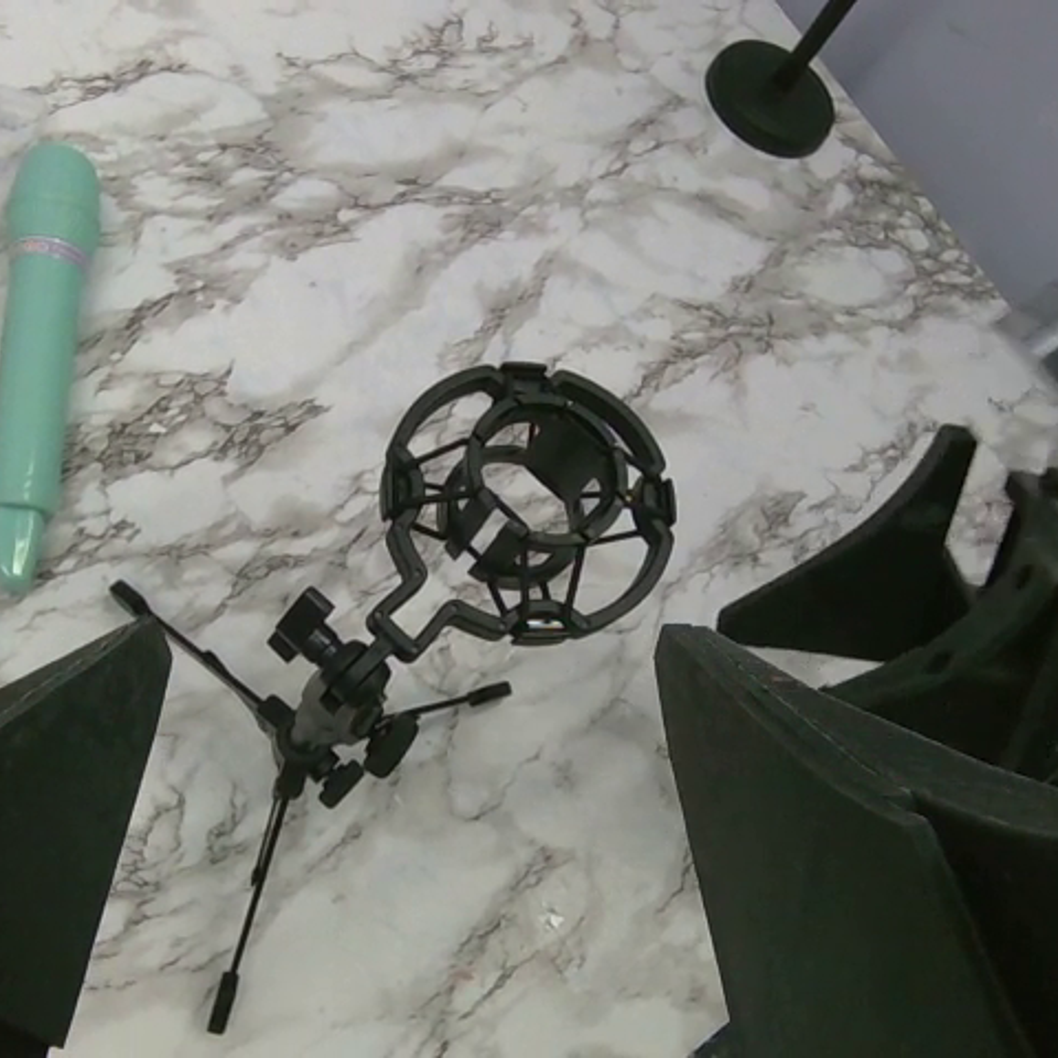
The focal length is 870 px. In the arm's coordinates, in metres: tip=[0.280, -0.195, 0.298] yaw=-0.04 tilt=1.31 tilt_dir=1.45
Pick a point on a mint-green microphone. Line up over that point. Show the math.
Mint-green microphone: at (54, 210)
Where the gripper would land: (282, 810)
Gap right in the picture ≈ -0.137 m
Gap up in the picture ≈ 0.285 m
Picture right, in the arm's axes = (cos(yaw), sin(yaw)) = (cos(-0.04), sin(-0.04)) = (0.999, -0.040)
Picture up, in the arm's axes = (-sin(yaw), cos(yaw)) = (0.040, 0.999)
Move = gap right · picture right + gap up · picture up = -0.137 · (0.999, -0.040) + 0.285 · (0.040, 0.999) = (-0.125, 0.290) m
New position = tip + move = (0.280, -0.195) + (-0.125, 0.290) = (0.155, 0.095) m
Distance to move = √((-0.125)² + 0.290²) = 0.316 m
Lined up before moving (within 0.02 m)? 0.316 ≥ 0.02, so no
